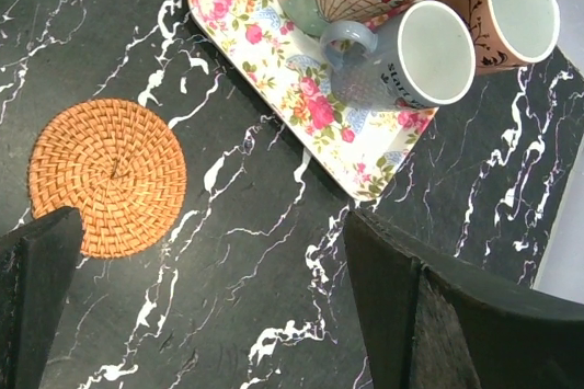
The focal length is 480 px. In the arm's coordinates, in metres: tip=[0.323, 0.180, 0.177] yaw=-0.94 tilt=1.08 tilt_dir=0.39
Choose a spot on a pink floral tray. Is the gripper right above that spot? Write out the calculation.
Pink floral tray: at (361, 140)
Going straight down, the gripper lands at: (112, 225)
Gap right in the image ≈ 0.198 m
Gap up in the image ≈ 0.069 m
Image right, in the arm's axes = (cos(yaw), sin(yaw)) = (cos(-0.94), sin(-0.94)) = (0.590, -0.808)
Image up, in the arm's axes = (-sin(yaw), cos(yaw)) = (0.808, 0.590)
Move = gap right × image right + gap up × image up = 0.198 × (0.590, -0.808) + 0.069 × (0.808, 0.590) = (0.173, -0.119) m
Goal = tip + move = (0.323, 0.180) + (0.173, -0.119) = (0.496, 0.061) m
Distance to move = √(0.173² + (-0.119)²) = 0.210 m
Lined up (within 0.02 m)? 0.210 ≥ 0.02, so no
